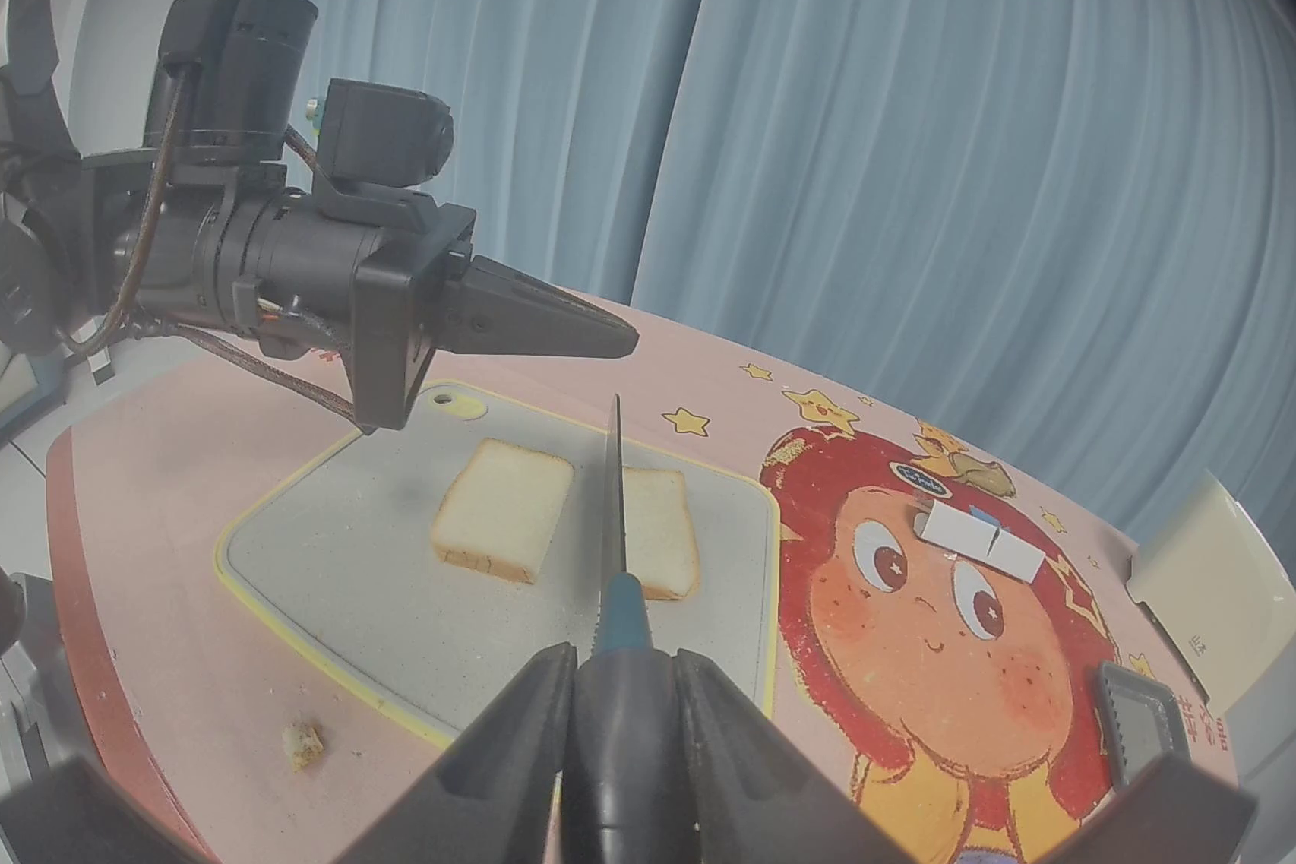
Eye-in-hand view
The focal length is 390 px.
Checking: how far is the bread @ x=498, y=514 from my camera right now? About 177 mm.
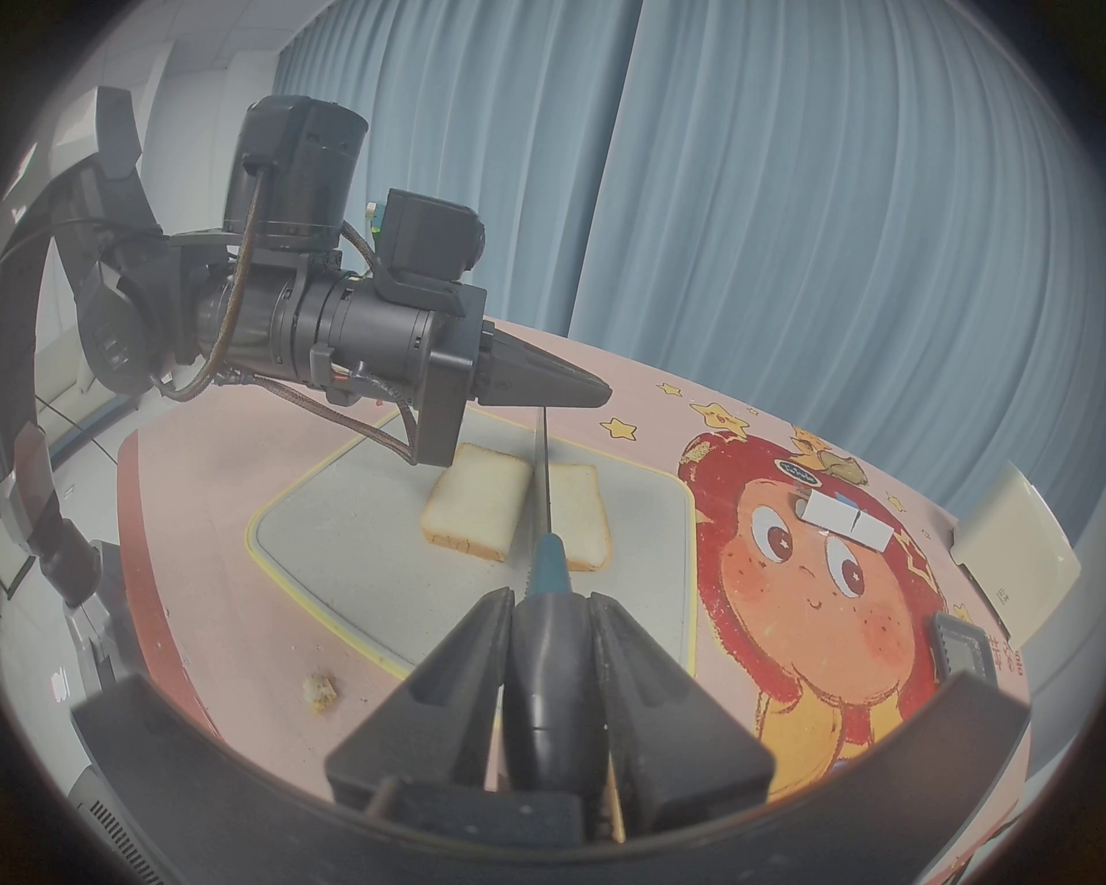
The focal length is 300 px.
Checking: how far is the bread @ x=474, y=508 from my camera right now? About 165 mm.
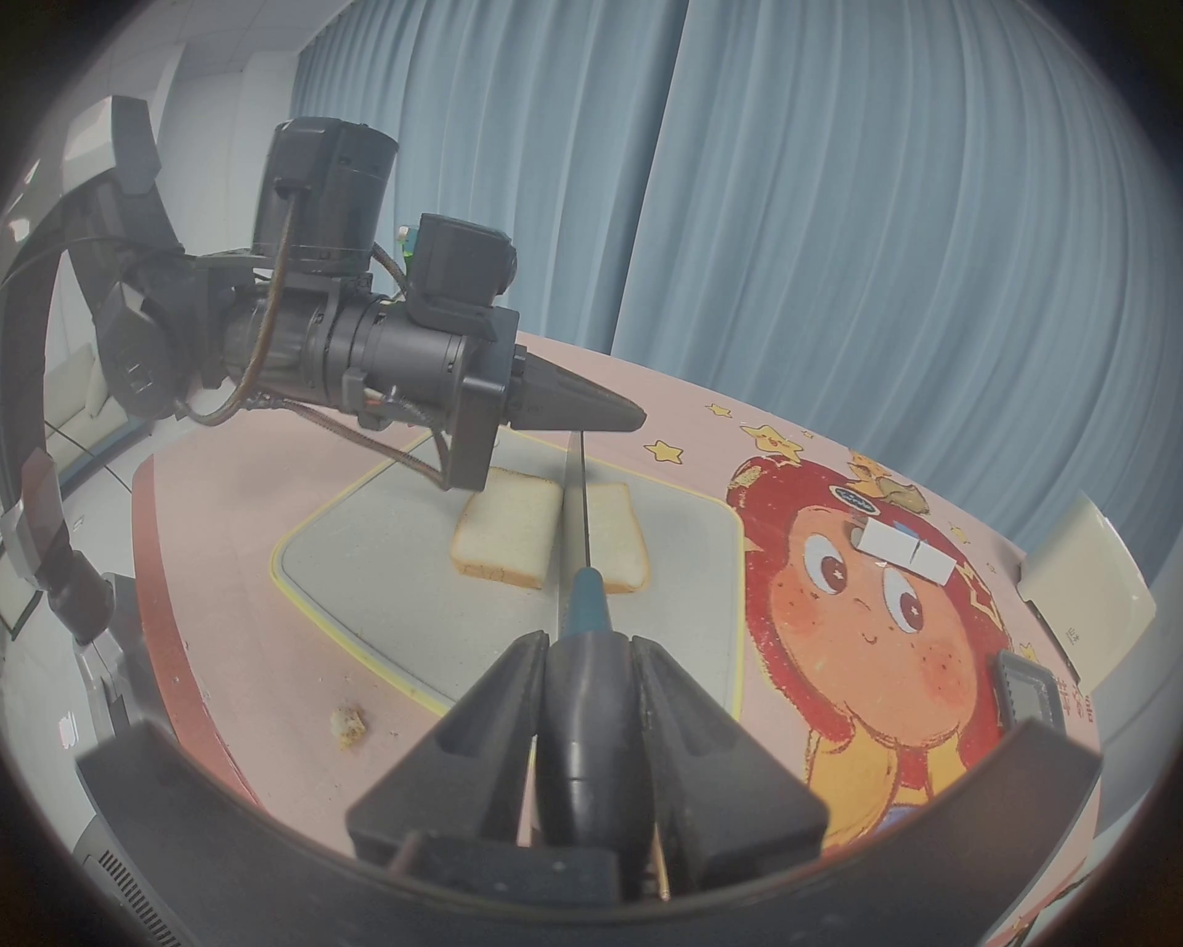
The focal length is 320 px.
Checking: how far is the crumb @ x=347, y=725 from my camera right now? About 88 mm.
